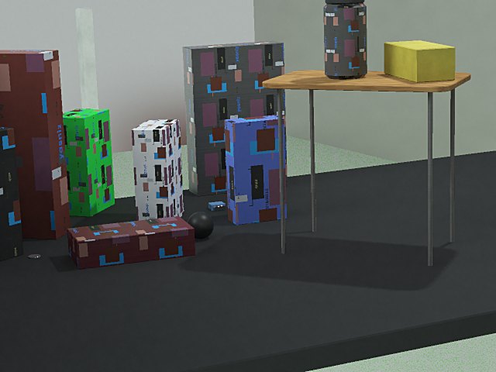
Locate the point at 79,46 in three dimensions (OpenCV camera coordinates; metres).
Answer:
(-0.600, -0.498, 3.988)

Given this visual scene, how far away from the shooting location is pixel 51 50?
1.771 metres

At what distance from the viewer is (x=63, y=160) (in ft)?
5.958

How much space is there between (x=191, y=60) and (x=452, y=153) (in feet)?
1.838

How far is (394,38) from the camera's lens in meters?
5.897

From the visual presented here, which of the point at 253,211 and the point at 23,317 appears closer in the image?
the point at 23,317

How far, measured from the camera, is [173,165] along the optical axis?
6.128ft

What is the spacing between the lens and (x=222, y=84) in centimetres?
204.6

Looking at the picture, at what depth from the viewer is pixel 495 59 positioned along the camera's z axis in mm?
5258

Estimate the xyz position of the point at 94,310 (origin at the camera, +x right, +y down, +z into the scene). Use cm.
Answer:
(-19.8, 16.0, 144.3)

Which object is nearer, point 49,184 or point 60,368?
point 60,368

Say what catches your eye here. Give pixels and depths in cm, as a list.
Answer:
- ball (201, 224): 175.0 cm

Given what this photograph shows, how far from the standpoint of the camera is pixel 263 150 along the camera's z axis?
1.843 meters

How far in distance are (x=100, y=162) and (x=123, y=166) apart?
4211mm

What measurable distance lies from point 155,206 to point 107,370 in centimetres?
62.7

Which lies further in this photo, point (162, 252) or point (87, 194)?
point (87, 194)

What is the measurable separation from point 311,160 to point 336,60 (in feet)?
0.689

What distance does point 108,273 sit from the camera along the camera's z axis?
1.605 meters
